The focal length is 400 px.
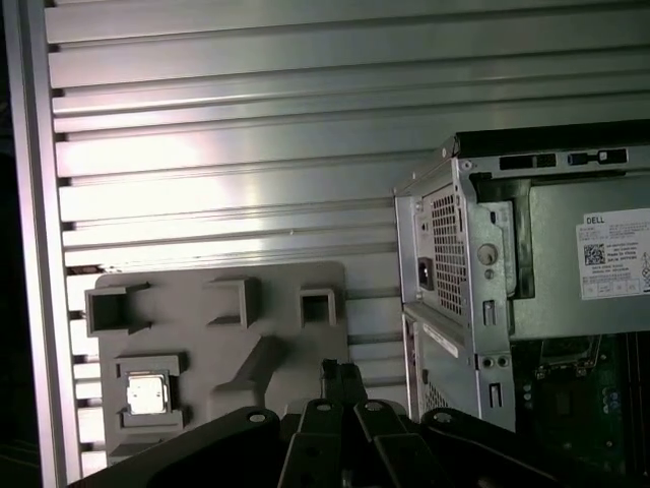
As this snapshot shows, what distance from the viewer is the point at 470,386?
19.2 cm

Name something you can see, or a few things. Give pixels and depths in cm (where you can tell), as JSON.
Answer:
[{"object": "grey fixture plate", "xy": [265, 304], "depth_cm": 35.1}, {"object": "cpu", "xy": [147, 391], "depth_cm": 33.8}, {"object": "computer case", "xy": [457, 263]}]

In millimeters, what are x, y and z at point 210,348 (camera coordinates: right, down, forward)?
(-98, 84, 350)

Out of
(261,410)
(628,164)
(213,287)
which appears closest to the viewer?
(261,410)

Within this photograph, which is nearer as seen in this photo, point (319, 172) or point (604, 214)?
point (604, 214)

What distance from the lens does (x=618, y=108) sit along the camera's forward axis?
352 millimetres

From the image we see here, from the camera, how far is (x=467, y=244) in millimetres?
183

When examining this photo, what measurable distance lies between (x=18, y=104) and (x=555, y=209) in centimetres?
43.2

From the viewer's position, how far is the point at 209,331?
350 mm

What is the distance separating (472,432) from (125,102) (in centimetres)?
37.8

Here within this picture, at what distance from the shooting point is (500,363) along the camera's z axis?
183mm

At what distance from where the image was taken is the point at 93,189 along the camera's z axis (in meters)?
0.357

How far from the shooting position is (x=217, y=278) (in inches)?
13.73

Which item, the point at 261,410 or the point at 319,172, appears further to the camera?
the point at 319,172

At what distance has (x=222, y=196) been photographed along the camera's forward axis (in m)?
0.356

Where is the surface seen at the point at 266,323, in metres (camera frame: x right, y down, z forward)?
(-0.049, 0.063, 0.351)

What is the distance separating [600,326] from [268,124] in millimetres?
285

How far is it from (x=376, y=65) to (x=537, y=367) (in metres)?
0.295
